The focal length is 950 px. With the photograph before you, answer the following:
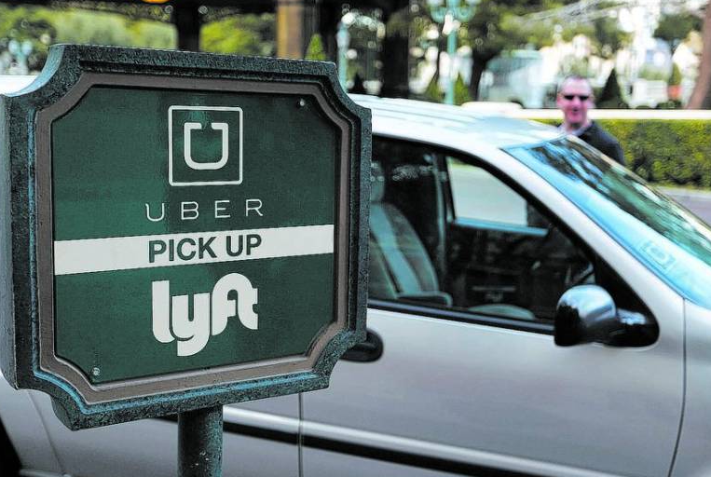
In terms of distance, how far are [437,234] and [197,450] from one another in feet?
9.23

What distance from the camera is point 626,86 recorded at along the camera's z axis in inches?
1581

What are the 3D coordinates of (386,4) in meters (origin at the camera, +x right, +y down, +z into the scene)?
(0.90, -6.87, 27.80)

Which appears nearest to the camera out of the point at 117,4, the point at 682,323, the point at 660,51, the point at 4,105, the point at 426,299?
the point at 4,105

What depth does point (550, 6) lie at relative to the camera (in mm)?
26058

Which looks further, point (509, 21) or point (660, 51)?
point (660, 51)

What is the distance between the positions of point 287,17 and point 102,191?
21.1m

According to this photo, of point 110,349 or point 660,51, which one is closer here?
point 110,349

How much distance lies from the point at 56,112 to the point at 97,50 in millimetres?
96

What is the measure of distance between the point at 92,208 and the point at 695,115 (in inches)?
732

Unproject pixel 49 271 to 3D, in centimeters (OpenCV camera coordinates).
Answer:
(-40, 4, 124)

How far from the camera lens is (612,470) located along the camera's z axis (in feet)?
8.78

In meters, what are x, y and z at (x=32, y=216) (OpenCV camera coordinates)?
(-0.41, -0.03, 1.20)

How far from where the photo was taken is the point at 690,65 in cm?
3335

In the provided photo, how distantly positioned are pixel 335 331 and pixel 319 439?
1.48 m

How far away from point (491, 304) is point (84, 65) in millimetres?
2485

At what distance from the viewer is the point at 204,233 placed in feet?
4.34

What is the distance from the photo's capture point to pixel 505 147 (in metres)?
3.06

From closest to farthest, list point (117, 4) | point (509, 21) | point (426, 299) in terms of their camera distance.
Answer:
point (426, 299) < point (509, 21) < point (117, 4)

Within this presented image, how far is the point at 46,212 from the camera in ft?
4.01

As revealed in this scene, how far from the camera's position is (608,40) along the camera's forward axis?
29.1 m

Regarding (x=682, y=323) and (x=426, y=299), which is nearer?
(x=682, y=323)

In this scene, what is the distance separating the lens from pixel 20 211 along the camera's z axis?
1.19 meters
